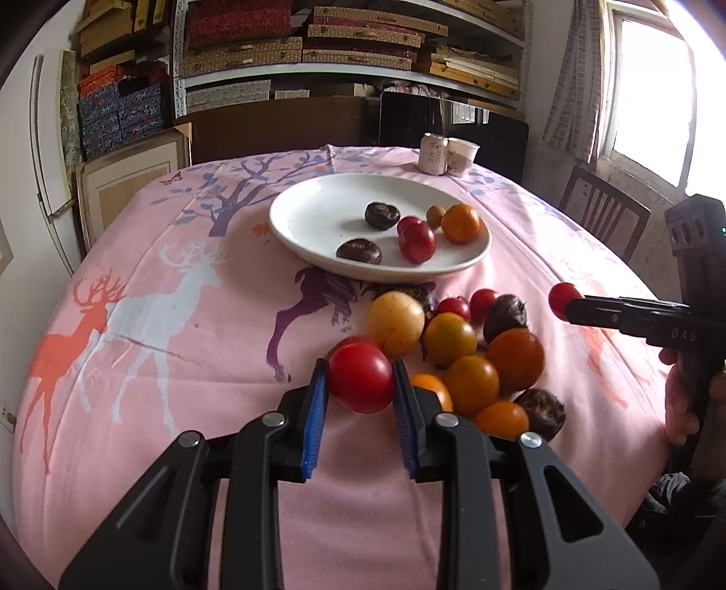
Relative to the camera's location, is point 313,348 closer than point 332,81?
Yes

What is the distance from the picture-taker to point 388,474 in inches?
5.23

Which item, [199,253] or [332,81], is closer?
[199,253]

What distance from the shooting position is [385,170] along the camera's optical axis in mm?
547

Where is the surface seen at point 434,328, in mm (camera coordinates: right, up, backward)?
(52, -20, -187)

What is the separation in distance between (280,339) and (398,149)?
2.292 feet

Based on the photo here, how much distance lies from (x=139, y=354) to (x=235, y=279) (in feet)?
0.389

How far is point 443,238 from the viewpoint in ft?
1.066

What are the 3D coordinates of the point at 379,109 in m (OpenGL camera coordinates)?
(0.097, 0.898, -1.098)

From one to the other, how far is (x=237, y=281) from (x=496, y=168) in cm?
160.8

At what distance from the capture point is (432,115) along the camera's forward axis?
3.633 ft

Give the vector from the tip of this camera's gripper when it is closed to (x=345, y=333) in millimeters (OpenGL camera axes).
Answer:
(-10, 8, -84)

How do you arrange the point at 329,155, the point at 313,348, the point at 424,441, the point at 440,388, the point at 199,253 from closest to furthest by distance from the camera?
the point at 424,441, the point at 440,388, the point at 313,348, the point at 199,253, the point at 329,155

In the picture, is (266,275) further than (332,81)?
No

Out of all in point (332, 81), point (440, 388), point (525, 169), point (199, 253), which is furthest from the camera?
point (525, 169)

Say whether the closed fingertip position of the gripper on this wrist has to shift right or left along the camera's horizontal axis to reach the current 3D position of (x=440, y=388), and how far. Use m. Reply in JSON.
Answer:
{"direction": "right", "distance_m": 0.047}

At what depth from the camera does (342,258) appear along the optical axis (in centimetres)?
24.6

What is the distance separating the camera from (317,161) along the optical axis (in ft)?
1.849

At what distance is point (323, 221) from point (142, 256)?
23.7cm

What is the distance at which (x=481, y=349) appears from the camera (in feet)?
0.681

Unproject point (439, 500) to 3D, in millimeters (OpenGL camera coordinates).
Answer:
(44, -111, -120)

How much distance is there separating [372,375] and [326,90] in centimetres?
144.3

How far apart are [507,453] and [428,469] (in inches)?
1.04

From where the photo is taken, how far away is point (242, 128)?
3.238ft

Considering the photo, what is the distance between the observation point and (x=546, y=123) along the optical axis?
1.130 meters

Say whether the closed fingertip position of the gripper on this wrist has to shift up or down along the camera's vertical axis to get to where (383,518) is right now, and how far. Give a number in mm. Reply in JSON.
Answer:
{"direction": "down", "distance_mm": 80}

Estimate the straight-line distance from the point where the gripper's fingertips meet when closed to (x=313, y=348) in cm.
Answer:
7.7
